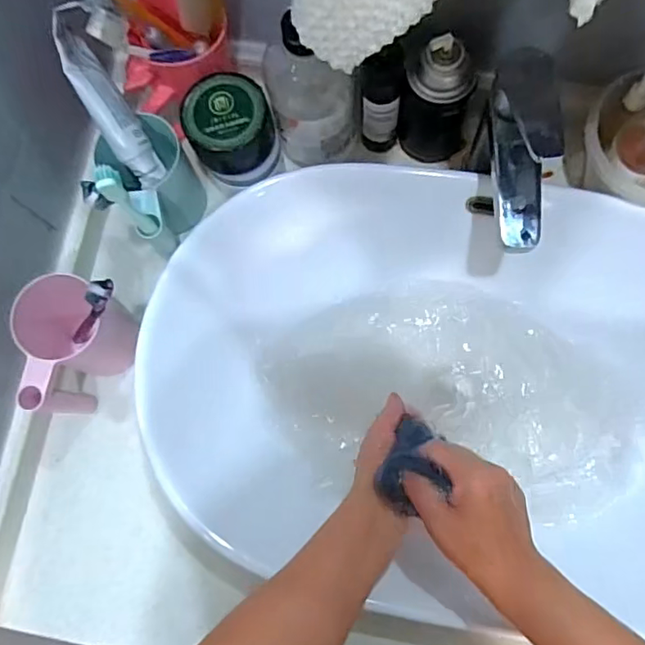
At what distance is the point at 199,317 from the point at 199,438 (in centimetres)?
11.3

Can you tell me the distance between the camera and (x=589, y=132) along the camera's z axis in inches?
19.67

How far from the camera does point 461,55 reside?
1.541 ft

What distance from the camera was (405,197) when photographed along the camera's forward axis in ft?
1.875

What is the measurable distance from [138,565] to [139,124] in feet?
1.317

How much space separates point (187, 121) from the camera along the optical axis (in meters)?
0.498

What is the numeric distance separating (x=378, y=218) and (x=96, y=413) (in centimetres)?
34.3

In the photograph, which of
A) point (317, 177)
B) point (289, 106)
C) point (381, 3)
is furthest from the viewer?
point (317, 177)

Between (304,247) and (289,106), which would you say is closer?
(289,106)

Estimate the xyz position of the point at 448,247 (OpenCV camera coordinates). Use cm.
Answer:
(13.2, -7.7, 57.7)

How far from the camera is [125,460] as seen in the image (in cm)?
53.6

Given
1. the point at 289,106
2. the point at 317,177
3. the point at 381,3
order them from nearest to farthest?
the point at 381,3, the point at 289,106, the point at 317,177

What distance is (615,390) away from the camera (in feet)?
1.770

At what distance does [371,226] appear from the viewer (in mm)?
576

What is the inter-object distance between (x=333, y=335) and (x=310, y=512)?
18.1cm

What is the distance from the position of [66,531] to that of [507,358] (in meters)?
0.469

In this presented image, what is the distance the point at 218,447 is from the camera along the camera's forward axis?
0.514 metres

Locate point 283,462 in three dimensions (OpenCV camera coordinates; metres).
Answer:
(-0.038, 0.139, 0.539)

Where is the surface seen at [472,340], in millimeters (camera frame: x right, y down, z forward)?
(159, 20, 579)

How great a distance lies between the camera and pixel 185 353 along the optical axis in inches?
20.26

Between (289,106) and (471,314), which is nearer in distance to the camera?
(289,106)

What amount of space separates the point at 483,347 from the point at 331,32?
1.182ft

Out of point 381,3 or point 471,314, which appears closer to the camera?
point 381,3
